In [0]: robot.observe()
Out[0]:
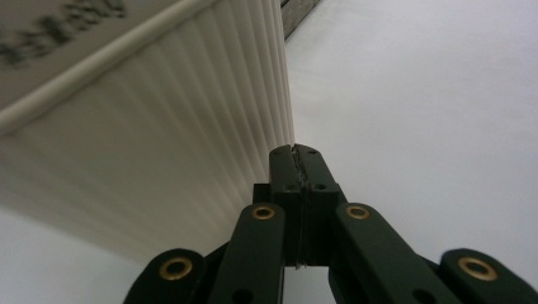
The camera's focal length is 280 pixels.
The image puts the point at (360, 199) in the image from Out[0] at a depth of 15 cm.
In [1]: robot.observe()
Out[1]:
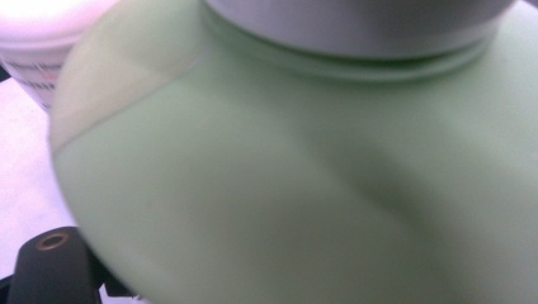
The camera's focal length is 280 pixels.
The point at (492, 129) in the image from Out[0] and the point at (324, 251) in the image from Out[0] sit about 14 cm from each other.
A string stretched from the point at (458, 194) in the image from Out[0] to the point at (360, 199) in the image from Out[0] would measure 5 cm.
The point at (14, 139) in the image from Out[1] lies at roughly 27 cm from the camera.
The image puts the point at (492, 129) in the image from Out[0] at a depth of 16 cm.
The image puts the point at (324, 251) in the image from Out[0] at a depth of 8 cm.
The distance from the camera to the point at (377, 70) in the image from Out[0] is 20 cm.
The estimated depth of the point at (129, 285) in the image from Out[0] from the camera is 14 cm.
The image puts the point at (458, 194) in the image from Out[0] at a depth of 14 cm.
